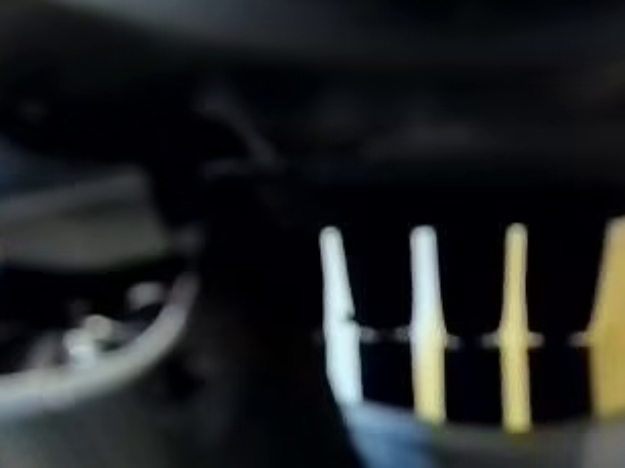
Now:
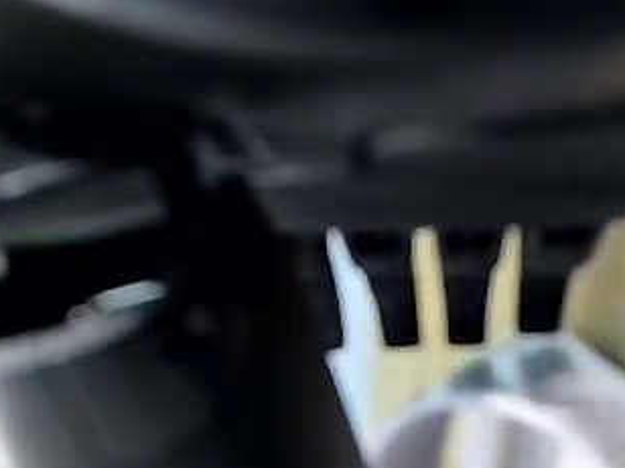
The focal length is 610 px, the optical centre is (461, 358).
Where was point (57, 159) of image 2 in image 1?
on the gripper
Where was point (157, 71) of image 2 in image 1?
on the gripper
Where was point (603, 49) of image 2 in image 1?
on the gripper
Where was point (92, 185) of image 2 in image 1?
on the gripper
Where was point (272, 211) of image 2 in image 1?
on the gripper
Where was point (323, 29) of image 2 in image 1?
on the gripper
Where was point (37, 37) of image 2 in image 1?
on the gripper
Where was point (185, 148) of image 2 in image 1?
on the gripper
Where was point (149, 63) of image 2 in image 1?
on the gripper
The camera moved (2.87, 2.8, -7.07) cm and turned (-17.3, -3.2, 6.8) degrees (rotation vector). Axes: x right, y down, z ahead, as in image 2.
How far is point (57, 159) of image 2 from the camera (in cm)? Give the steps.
In image 1: it moves with the camera, so can't triangulate
Depth ≈ 5.0 cm
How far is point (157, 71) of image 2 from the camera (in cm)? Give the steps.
In image 1: it moves with the camera, so can't triangulate
Depth ≈ 4.6 cm
